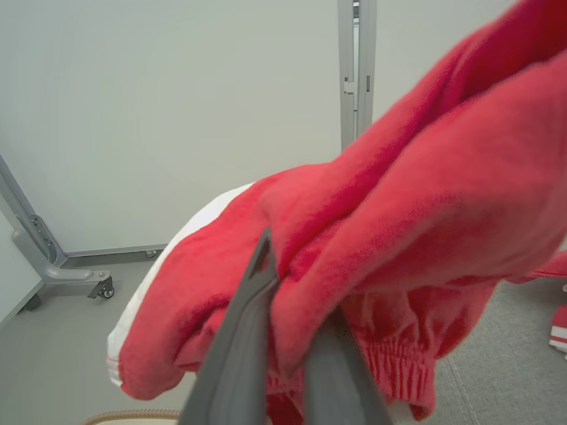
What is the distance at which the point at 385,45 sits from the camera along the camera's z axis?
24.88 inches

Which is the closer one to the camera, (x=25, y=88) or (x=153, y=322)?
(x=153, y=322)

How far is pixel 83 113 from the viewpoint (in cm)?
70.8

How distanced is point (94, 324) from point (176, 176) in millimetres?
467

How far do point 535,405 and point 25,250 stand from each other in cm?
106.7

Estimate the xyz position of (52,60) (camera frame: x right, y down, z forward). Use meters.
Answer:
(-0.544, -0.359, 0.643)

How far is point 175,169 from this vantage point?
787 millimetres

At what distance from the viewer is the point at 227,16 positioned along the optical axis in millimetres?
606

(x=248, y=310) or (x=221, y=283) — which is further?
(x=221, y=283)

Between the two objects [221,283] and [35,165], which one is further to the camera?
[35,165]

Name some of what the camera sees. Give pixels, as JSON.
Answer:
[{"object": "cloth", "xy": [427, 206]}]

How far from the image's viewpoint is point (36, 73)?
25.82 inches

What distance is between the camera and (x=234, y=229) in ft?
0.440

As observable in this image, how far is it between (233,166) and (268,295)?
73.2cm

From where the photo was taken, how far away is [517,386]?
0.742 ft

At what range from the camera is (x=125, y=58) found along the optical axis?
64.5 cm

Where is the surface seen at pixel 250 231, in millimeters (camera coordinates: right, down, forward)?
(-14, 9, 127)

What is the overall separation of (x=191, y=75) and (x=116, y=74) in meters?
0.179
